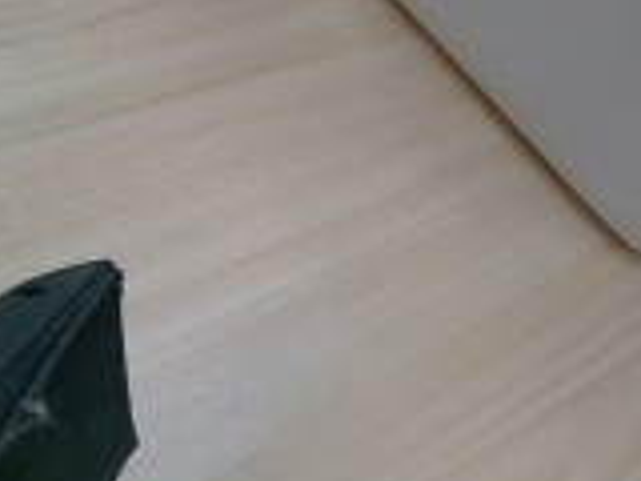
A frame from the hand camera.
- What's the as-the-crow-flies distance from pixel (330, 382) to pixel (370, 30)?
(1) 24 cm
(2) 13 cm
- (2) 13 cm
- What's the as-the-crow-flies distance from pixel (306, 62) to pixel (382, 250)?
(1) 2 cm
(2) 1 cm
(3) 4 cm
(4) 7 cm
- (4) 7 cm
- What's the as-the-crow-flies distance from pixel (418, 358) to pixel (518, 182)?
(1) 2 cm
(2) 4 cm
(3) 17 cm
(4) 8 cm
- (4) 8 cm
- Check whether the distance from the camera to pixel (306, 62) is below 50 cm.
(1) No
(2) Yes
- (2) Yes
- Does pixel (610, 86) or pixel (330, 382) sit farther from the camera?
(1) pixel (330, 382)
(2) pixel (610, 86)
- (2) pixel (610, 86)
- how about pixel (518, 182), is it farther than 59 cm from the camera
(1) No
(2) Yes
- (1) No
